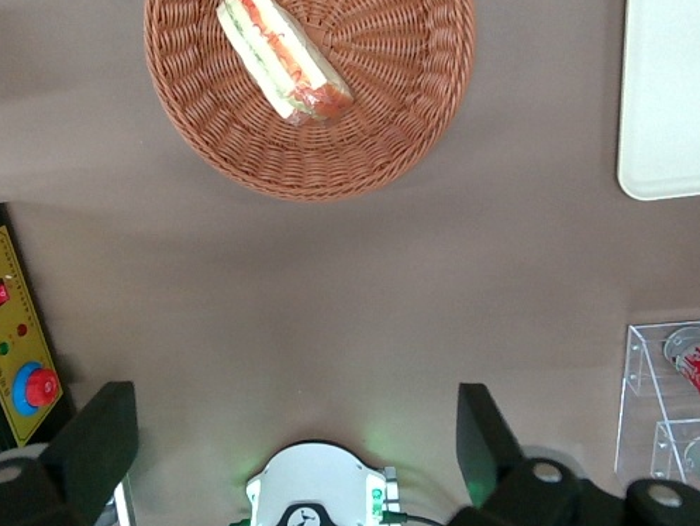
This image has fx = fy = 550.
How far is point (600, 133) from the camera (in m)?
0.554
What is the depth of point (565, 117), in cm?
54.9
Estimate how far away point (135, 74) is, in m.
0.548
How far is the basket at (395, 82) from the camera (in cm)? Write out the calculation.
Real size ≈ 29.0 cm
Edges: (144, 35), (473, 35)
Size in the image = 473 - 144 = 329 px
Distance = focal length · real size / size in the image = 550 · 29.0 / 329 = 48.5 cm
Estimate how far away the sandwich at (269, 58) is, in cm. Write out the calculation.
Real size ≈ 5.5 cm
Edges: (250, 74), (303, 32)
Size in the image = √((303 - 250)² + (74 - 32)²) = 68 px
Distance = focal length · real size / size in the image = 550 · 5.5 / 68 = 44.5 cm
